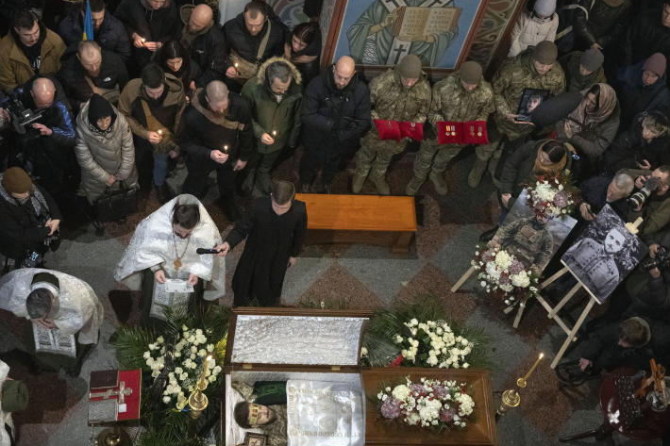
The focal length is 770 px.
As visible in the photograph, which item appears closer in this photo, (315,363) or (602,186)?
(315,363)

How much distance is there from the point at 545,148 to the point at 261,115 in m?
2.89

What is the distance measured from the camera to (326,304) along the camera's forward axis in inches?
296

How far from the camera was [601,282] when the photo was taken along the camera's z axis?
7.44m

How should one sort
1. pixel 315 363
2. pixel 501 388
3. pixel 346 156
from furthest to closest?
pixel 346 156 → pixel 501 388 → pixel 315 363

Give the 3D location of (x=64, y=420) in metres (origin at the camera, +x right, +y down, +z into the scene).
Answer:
(-2.50, 1.82, 7.08)

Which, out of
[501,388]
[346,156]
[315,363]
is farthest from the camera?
[346,156]

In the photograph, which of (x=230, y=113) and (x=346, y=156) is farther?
(x=346, y=156)

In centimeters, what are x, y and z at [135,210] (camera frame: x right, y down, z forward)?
(-222, -14, 852)

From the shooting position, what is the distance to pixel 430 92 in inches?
329

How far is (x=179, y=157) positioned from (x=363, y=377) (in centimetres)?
388

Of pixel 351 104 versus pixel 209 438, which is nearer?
pixel 209 438

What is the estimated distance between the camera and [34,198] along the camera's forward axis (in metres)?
6.84

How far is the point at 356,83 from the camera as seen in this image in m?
7.93

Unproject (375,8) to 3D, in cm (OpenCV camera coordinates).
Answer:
(44, -236, 846)

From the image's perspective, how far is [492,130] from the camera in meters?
9.20

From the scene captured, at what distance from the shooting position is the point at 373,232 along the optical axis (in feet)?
27.7

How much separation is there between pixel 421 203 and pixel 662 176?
9.16ft

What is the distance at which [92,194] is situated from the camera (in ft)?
25.9

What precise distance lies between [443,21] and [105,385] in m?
5.37

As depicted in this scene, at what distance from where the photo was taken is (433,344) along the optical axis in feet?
22.4

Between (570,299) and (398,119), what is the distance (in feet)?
9.15

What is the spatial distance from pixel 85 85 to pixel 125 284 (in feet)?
6.65
